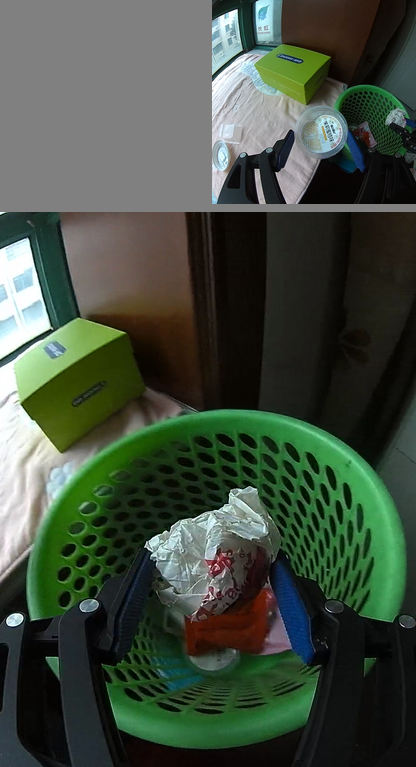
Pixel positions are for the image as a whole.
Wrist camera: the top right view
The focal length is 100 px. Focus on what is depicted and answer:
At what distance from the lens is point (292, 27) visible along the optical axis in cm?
25.5

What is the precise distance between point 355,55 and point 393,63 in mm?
329

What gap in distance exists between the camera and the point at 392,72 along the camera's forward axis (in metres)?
0.378

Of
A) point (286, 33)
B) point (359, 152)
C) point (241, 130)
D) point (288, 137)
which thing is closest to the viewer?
point (359, 152)

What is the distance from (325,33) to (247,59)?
0.486 meters

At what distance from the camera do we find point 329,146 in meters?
0.106

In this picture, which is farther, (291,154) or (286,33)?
(286,33)

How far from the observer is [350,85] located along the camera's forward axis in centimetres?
34.5

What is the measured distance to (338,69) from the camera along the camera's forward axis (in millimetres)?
311

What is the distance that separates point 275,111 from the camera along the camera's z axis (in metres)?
0.254

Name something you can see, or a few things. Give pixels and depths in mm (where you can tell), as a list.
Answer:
- bed (246, 100): 272 mm
- clear cup (321, 132)
- window (218, 45)

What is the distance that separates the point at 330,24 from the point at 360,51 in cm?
11.8

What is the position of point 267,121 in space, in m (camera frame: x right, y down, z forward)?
(-0.127, 0.049, 0.236)

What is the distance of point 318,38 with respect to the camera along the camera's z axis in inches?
10.16

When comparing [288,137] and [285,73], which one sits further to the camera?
[285,73]

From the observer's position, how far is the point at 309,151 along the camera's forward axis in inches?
4.19

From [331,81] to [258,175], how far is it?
14.18 inches

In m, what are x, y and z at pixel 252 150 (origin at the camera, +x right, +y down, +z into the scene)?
(-0.157, 0.117, 0.184)
